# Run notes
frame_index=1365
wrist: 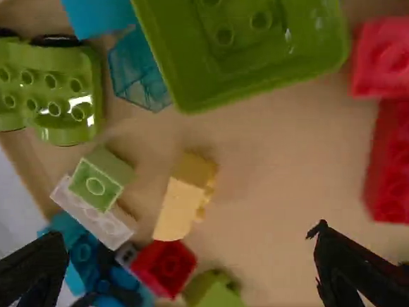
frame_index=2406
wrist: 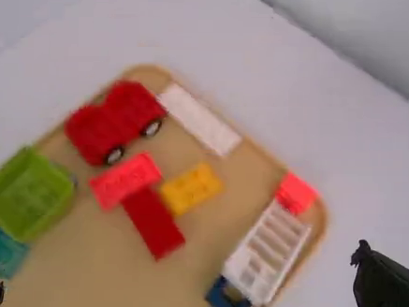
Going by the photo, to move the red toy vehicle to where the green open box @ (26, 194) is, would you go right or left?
left
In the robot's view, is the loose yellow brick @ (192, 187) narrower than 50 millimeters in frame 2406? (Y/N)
Y
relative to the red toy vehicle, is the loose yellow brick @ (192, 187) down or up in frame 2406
down
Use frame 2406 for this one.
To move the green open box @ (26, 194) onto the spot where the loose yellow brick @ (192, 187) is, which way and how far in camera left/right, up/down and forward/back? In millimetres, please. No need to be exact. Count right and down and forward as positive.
[154, -6, 6]
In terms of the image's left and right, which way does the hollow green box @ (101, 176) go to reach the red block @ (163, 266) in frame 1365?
right
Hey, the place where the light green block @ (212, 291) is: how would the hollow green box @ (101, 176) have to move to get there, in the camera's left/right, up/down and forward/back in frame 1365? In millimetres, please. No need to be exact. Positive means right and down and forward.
[73, 84, 20]
